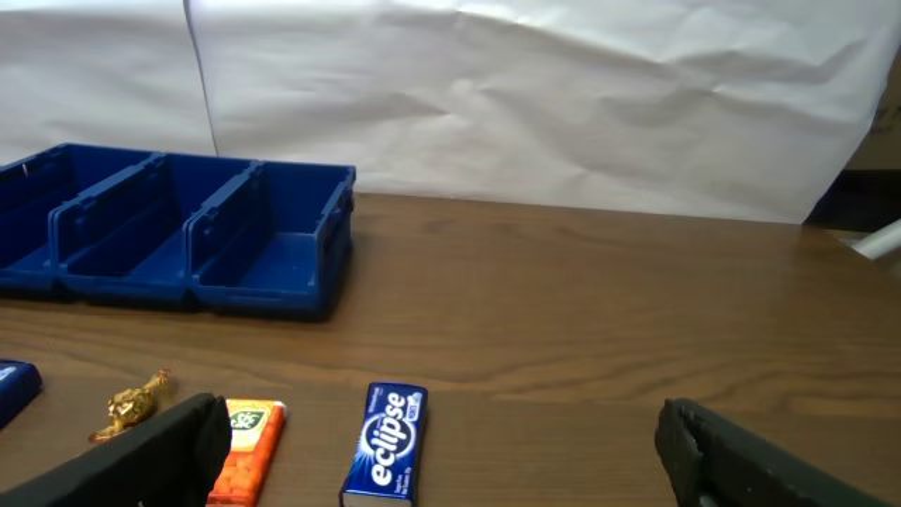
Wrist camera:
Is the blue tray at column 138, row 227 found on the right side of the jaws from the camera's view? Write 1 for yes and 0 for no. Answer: 0
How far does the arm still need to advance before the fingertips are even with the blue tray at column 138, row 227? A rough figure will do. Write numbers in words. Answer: Thirty centimetres.
